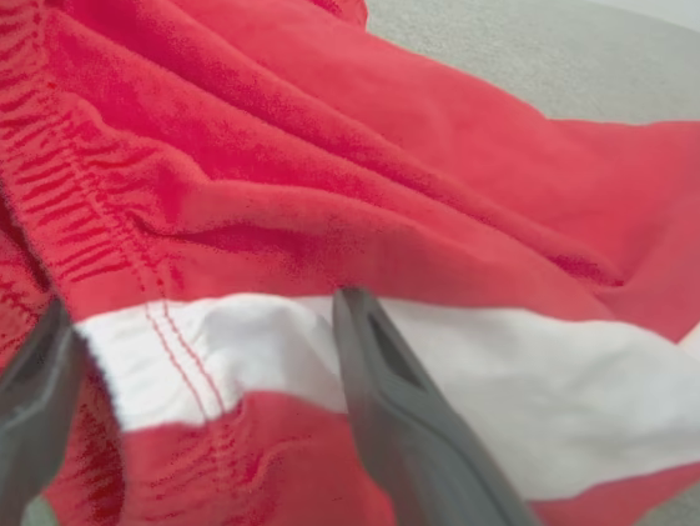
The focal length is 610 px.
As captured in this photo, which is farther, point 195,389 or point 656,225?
point 656,225

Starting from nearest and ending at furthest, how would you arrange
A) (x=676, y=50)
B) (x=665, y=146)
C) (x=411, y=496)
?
(x=411, y=496) → (x=665, y=146) → (x=676, y=50)

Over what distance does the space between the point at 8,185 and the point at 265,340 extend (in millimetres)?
51

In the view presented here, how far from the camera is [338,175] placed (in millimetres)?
126

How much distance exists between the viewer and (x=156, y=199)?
103 mm

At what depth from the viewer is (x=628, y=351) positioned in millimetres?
136

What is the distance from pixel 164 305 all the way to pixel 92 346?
0.014m

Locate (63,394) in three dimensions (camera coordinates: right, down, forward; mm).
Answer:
(-41, 19, 80)

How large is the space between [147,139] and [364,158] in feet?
0.161

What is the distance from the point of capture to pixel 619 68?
1.308 ft

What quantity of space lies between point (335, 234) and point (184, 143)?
0.112ft

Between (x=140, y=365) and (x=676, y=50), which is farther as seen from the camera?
(x=676, y=50)

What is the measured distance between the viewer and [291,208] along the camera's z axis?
0.109 m

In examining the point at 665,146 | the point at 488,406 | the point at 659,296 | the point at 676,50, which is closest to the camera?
the point at 488,406

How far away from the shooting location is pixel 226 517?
0.331ft

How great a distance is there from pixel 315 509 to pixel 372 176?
2.64 inches

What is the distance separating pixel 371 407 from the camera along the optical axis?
87 mm

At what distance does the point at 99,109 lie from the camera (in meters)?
0.108

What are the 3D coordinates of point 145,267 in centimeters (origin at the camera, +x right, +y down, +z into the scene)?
(-3.4, 0.1, 9.7)

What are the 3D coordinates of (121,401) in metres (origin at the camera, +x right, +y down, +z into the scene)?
(-0.035, 0.021, 0.087)

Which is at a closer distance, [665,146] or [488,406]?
[488,406]

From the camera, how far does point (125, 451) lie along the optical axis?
0.087 metres
